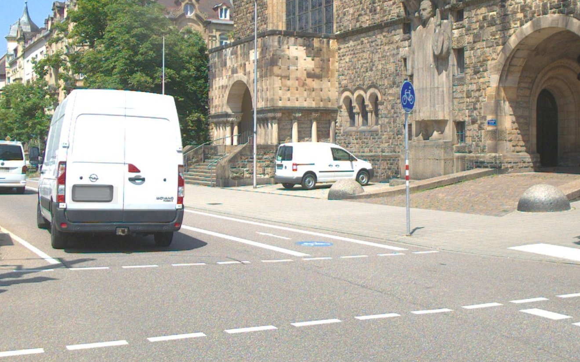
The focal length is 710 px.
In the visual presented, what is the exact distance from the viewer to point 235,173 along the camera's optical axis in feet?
105

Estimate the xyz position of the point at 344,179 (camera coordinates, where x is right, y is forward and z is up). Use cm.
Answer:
(183, 2412, 5)

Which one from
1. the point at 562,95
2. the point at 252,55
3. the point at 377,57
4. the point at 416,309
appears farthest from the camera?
the point at 252,55

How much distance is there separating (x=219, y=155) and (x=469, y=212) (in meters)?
21.5

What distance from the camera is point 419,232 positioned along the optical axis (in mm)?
14802

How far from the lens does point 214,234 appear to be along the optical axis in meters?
14.7

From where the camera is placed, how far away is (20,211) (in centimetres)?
1986

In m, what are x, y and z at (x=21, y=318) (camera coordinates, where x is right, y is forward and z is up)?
(-2.46, 6.58, -1.20)

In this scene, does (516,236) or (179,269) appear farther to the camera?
(516,236)

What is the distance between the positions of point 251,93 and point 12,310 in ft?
92.8

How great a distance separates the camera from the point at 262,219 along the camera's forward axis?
60.6 feet

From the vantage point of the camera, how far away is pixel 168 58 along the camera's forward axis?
4492cm

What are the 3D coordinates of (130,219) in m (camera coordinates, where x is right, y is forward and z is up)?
(-2.42, 10.80, -0.56)

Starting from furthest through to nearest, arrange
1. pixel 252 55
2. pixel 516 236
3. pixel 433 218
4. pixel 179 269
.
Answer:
pixel 252 55, pixel 433 218, pixel 516 236, pixel 179 269

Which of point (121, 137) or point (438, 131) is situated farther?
point (438, 131)

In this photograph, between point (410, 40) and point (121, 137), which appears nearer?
point (121, 137)

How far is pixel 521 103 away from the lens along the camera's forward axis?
86.4 feet

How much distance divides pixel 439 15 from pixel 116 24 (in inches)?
1010

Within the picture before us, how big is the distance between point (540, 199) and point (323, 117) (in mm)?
17909

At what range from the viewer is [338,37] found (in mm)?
34270

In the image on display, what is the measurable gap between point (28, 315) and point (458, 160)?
2261cm

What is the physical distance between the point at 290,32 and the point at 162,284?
25721 millimetres

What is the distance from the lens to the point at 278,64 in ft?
108
